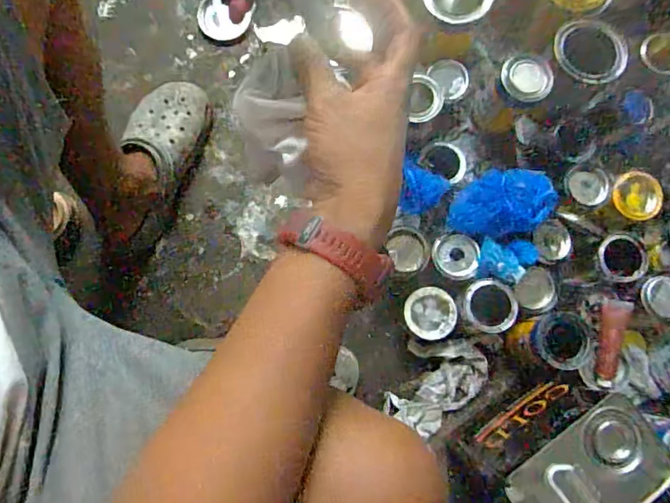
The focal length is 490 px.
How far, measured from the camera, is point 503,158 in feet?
2.661

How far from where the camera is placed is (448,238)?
73.0 cm

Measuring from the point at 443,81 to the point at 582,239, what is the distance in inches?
12.55

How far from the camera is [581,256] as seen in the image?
0.736 metres

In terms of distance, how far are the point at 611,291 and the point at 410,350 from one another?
0.297 m

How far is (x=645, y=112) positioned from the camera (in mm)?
774

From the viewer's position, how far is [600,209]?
29.49 inches

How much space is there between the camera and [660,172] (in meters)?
0.748

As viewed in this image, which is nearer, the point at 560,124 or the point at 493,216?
the point at 493,216

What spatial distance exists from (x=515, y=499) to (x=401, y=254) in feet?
1.069

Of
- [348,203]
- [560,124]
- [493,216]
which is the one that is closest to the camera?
[348,203]

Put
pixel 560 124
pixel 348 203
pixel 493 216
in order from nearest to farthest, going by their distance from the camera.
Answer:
pixel 348 203
pixel 493 216
pixel 560 124

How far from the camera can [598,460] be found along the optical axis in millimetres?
518

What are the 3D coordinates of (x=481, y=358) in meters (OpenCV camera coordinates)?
(0.213, 0.155, 0.718)

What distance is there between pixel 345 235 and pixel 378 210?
0.028 metres

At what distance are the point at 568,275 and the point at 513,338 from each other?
12.4 cm

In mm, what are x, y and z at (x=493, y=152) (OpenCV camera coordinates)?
(264, -163, 817)

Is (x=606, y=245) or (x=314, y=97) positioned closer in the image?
(x=314, y=97)

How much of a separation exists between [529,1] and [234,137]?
0.514 m

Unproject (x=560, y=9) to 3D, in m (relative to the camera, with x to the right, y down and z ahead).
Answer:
(0.337, -0.362, 0.737)

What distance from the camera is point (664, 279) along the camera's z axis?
0.673m

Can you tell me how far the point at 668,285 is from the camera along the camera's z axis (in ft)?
2.196

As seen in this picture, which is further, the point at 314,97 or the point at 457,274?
the point at 457,274
